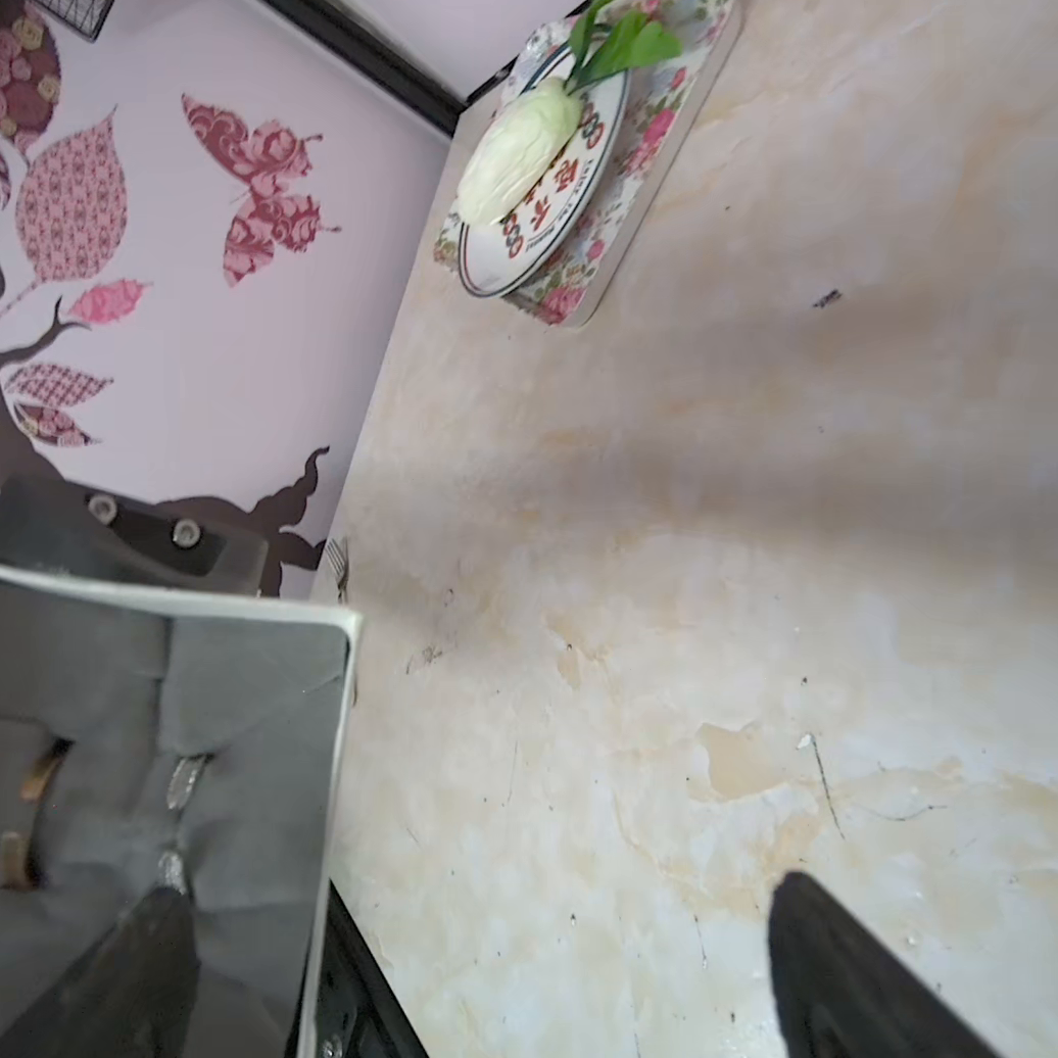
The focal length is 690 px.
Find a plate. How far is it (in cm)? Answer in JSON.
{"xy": [502, 252], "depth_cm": 57.2}
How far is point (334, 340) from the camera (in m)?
0.795
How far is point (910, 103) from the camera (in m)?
0.304
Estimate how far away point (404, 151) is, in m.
0.803
